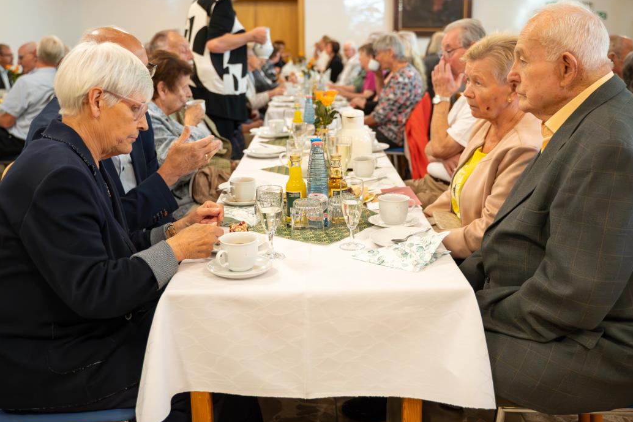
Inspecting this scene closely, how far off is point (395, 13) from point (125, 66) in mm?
11018

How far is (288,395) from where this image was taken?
1.55m

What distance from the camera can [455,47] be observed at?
367 cm

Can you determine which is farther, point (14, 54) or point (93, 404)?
point (14, 54)

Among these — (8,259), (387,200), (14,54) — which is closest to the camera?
(8,259)

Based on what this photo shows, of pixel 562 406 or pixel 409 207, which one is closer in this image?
pixel 562 406

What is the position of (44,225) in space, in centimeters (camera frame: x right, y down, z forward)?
(-58, 3, 138)

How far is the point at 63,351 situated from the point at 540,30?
4.69 ft

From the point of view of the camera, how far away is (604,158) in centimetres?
143

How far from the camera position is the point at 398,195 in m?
1.98

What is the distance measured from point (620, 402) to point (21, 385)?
143cm

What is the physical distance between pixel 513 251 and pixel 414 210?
57 cm

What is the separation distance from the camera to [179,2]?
1193 centimetres

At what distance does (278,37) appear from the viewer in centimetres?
1237

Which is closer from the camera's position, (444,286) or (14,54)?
(444,286)

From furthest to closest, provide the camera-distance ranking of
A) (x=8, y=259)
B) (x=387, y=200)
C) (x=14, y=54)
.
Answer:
(x=14, y=54), (x=387, y=200), (x=8, y=259)

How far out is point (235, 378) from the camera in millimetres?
1551

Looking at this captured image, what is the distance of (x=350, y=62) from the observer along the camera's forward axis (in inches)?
346

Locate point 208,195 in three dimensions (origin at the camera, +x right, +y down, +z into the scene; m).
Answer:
(-0.52, -0.07, 3.05)

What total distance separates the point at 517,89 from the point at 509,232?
16.8 inches

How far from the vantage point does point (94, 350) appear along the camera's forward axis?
5.02 ft

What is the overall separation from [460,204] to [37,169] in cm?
144

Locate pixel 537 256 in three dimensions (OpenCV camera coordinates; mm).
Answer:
(559, 115, 1620)
